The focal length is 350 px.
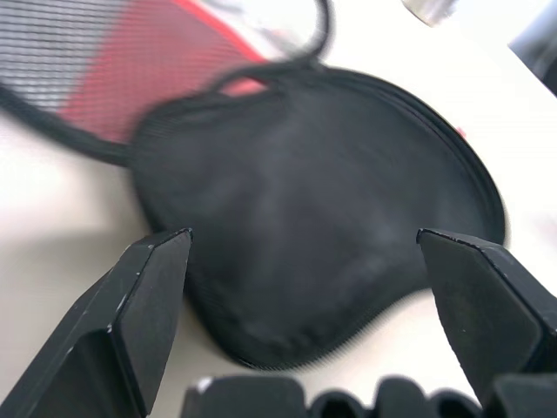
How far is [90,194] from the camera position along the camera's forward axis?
0.131 metres

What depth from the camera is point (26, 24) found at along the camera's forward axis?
164 millimetres

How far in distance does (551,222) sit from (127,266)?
1.191ft

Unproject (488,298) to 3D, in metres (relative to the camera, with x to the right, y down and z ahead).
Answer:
(0.045, 0.019, 0.072)

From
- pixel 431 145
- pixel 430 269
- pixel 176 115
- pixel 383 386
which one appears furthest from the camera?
pixel 431 145

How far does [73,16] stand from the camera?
18.1 centimetres

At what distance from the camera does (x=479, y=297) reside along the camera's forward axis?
0.246 ft

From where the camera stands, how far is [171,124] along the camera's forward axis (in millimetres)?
154

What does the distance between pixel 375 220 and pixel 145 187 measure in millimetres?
111

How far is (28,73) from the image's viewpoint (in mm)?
151

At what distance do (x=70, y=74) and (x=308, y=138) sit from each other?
12.2 cm

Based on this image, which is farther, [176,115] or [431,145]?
[431,145]

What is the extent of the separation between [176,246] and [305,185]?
95 millimetres

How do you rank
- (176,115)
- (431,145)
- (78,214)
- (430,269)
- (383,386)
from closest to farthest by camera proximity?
1. (383,386)
2. (430,269)
3. (78,214)
4. (176,115)
5. (431,145)

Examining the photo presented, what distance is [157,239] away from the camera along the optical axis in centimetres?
8.2

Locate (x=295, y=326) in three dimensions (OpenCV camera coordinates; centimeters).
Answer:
(0.6, 4.4, 13.0)

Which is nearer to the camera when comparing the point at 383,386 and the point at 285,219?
the point at 383,386

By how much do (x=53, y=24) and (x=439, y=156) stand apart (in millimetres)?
246

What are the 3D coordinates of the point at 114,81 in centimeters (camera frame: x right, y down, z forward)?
(-8.2, -6.4, 17.0)

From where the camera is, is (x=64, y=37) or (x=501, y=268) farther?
(x=64, y=37)

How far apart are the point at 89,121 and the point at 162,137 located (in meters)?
0.036

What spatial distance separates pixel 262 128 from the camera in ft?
0.589

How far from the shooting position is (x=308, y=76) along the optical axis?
24.8 centimetres
